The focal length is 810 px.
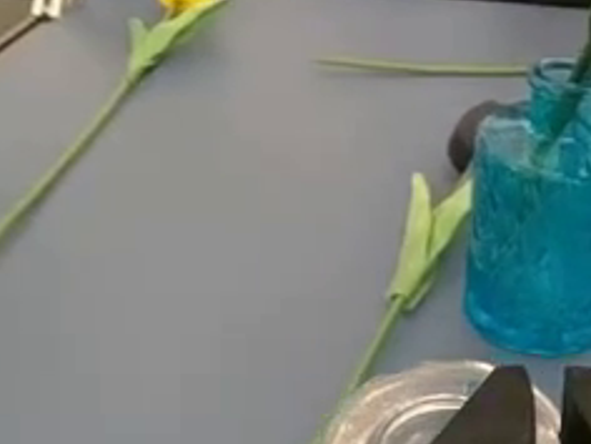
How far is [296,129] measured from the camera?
48.0 cm

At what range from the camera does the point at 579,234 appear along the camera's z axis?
28.2 cm

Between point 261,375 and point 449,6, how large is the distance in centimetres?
41.6

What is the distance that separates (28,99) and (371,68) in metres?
0.207

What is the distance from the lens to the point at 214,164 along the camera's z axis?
0.451 m

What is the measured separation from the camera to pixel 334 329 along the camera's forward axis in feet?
1.102

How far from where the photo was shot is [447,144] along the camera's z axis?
0.439 m

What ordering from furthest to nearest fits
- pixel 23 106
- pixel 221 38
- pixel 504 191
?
pixel 221 38 > pixel 23 106 > pixel 504 191

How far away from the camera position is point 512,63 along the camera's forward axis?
547mm

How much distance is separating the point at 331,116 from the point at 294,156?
5.1 centimetres

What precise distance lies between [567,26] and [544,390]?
567 millimetres

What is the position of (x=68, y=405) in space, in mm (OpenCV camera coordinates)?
(-79, 66, 311)

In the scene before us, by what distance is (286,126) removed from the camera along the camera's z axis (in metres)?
0.484

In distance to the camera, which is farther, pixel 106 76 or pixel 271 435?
pixel 106 76

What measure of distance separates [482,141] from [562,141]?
3.1 centimetres

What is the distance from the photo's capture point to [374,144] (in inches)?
18.23

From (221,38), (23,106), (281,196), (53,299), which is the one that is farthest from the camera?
(221,38)

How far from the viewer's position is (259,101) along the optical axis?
509mm

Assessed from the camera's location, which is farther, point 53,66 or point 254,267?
point 53,66

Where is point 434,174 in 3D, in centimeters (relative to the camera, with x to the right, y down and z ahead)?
(7.5, -2.6, 43.2)

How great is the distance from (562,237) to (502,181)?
0.097 feet

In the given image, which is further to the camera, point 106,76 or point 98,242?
point 106,76

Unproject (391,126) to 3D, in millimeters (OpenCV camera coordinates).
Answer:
(58, -56, 479)
